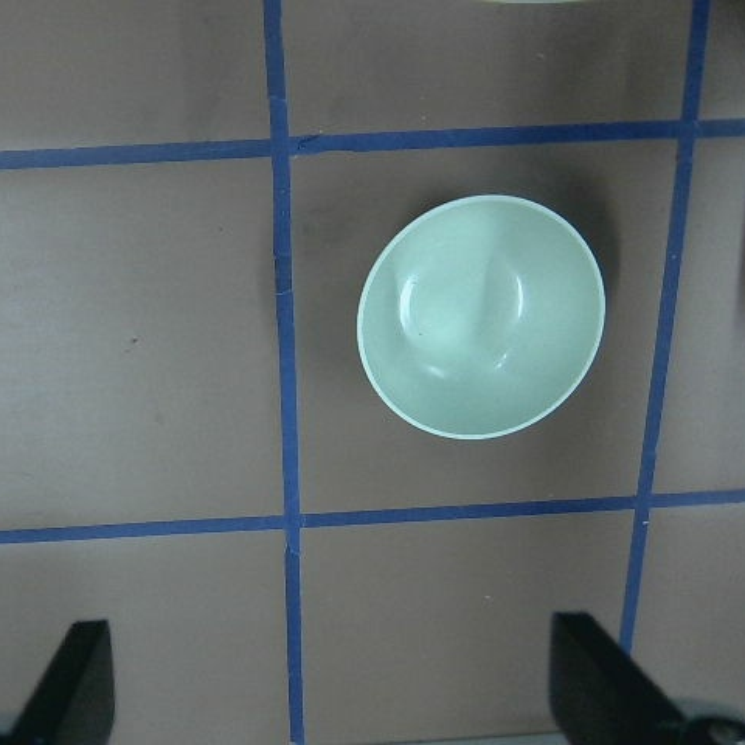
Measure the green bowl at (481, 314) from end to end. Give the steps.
True size ≈ 13.2 cm
Edges: (357, 317), (602, 317)
Apparent size = 602 - 357 = 245 px
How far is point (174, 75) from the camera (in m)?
0.40
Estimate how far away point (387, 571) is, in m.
0.50
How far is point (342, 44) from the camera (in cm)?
39.7
